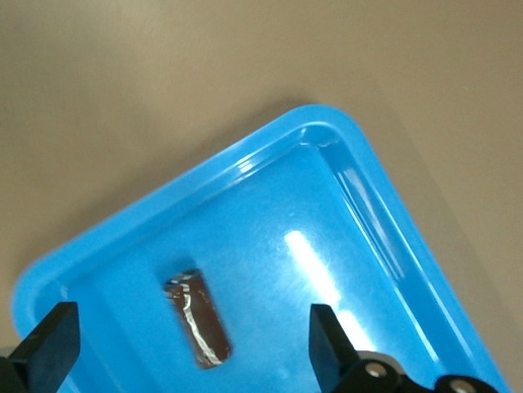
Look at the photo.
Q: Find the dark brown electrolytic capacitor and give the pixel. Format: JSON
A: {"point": [196, 320]}
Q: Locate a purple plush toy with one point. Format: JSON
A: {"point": null}
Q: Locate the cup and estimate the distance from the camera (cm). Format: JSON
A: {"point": null, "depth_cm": null}
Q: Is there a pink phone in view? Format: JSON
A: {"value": false}
